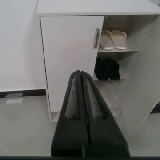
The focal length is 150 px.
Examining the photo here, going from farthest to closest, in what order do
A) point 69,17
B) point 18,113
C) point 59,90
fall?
point 18,113 > point 59,90 > point 69,17

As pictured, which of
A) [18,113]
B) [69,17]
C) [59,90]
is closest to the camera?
[69,17]

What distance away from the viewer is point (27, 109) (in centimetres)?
105.2

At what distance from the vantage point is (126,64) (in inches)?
35.23

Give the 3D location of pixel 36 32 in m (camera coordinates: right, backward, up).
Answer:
(-0.243, -0.788, 0.265)

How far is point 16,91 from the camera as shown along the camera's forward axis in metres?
1.07

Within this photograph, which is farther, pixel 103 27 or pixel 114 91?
pixel 114 91

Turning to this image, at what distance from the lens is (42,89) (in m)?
1.11

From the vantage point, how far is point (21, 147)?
858 mm

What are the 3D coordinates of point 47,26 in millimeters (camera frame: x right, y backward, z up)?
(-120, -517, 194)

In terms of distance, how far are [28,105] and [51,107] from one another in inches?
12.24

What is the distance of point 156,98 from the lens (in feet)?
2.29

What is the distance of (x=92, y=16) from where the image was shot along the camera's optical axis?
1.760 ft

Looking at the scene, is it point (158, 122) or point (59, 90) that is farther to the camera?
point (158, 122)

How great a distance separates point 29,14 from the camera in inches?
28.59

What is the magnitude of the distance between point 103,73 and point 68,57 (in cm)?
32.0

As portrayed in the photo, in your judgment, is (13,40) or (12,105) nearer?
(13,40)

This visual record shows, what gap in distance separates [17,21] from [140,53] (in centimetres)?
65.3

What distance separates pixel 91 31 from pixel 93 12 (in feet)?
0.25

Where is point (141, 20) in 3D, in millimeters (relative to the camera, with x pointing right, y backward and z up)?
(294, -728, 290)

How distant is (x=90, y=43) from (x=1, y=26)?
1.631 feet

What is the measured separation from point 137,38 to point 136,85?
0.825 feet

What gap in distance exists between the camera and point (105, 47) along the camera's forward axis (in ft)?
2.39
